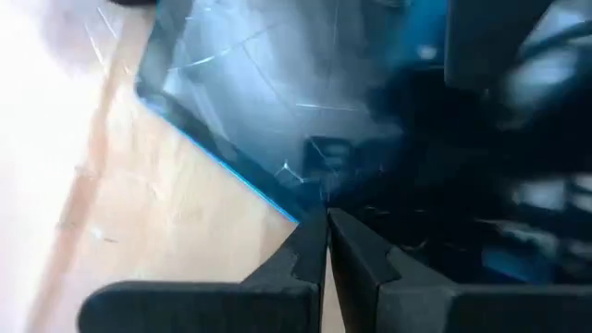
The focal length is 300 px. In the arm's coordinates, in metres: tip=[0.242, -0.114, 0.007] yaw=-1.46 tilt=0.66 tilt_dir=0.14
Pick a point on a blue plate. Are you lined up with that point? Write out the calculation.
Blue plate: pixel (298, 200)
Where the gripper would land if it went straight down: (322, 229)
Offset right in the image ≈ -0.011 m
Offset up in the image ≈ 0.012 m
Image right, in the arm's axes = (cos(yaw), sin(yaw)) = (cos(-1.46), sin(-1.46)) = (0.111, -0.994)
Image up, in the arm's axes = (-sin(yaw), cos(yaw)) = (0.994, 0.111)
Move = offset right × image right + offset up × image up = -0.011 × (0.111, -0.994) + 0.012 × (0.994, 0.111) = (0.011, 0.012) m
New position = tip + move = (0.242, -0.114) + (0.011, 0.012) = (0.253, -0.102) m
Distance to move = √(0.011² + 0.012²) = 0.016 m
Lined up (within 0.02 m)? 0.016 < 0.02, so yes
